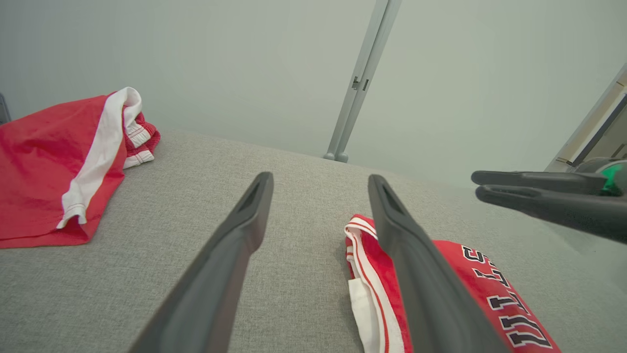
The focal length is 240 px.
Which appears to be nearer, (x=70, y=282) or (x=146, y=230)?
(x=70, y=282)

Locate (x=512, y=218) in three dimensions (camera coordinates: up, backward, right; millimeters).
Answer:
(-107, -479, 410)

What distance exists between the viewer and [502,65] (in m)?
0.747

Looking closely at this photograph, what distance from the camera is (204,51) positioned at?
611mm

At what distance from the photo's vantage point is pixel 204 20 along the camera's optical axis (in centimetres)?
57.6

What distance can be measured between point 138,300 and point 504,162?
3.972ft

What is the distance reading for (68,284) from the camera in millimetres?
171

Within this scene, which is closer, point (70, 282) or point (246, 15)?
point (70, 282)

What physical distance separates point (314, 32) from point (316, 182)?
1.467ft

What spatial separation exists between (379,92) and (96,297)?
0.758 meters

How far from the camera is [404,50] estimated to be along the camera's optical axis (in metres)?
0.687

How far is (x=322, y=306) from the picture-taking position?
213mm

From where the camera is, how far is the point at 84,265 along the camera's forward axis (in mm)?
186

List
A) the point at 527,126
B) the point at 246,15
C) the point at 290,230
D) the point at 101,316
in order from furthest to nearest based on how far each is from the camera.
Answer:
the point at 527,126
the point at 246,15
the point at 290,230
the point at 101,316

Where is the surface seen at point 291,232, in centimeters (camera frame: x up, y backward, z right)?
(-7.5, -27.3, -2.6)

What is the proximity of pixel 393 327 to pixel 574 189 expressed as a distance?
0.533 feet

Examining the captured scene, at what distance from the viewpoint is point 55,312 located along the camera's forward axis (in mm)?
155

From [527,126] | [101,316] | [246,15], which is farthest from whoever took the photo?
[527,126]

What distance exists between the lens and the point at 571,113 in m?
0.875

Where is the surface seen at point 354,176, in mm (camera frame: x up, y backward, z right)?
(-16, -444, 76)

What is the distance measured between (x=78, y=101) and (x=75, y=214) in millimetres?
171

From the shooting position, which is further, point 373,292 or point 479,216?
point 479,216

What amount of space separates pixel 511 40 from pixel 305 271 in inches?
36.19
